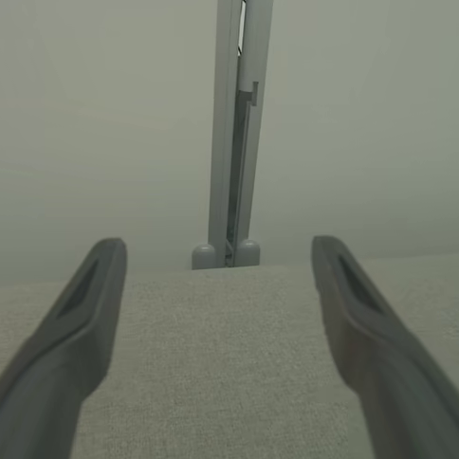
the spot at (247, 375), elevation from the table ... 0.000m
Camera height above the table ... 0.234m
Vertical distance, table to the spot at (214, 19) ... 0.234m
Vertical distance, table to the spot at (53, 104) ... 0.117m
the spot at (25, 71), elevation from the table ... 0.160m
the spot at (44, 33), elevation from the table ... 0.207m
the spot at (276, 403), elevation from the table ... 0.000m
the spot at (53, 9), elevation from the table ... 0.236m
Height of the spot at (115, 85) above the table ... 0.144m
